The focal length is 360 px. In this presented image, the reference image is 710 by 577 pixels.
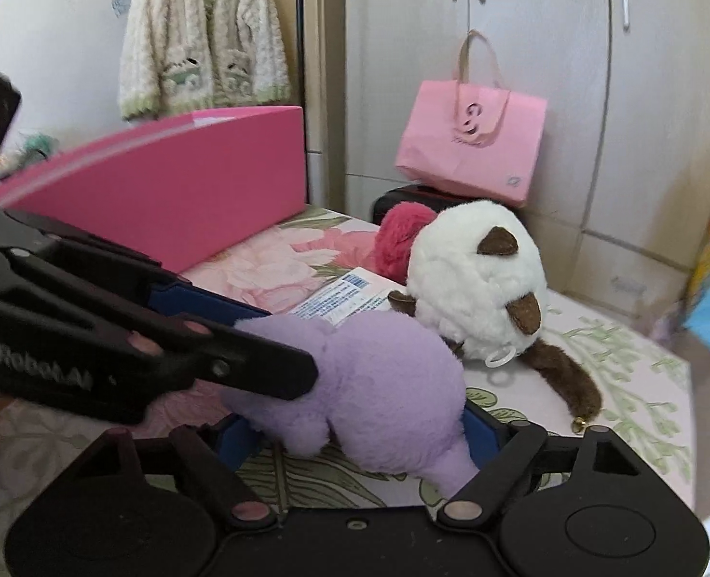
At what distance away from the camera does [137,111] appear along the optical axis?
0.778 meters

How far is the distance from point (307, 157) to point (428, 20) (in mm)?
671

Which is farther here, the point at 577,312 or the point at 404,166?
the point at 404,166

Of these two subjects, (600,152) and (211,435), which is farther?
(600,152)

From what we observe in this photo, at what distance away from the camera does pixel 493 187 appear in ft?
2.306

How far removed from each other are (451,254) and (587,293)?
35.43 inches

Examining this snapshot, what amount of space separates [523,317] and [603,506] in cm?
11.2

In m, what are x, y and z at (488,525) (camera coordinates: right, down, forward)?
(0.023, 0.040, 0.049)

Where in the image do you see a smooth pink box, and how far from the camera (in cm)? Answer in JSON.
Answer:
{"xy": [167, 192], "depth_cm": 22.9}

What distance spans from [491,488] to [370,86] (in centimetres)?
103.4

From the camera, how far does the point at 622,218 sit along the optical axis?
0.699 metres

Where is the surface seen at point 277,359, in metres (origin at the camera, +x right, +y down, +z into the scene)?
(-0.023, 0.021, 0.104)

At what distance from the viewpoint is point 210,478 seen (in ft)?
0.204

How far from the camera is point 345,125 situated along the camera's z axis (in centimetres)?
99.9

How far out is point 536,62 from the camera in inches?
25.36

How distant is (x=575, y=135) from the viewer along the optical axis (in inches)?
26.83

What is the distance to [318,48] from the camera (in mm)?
1010
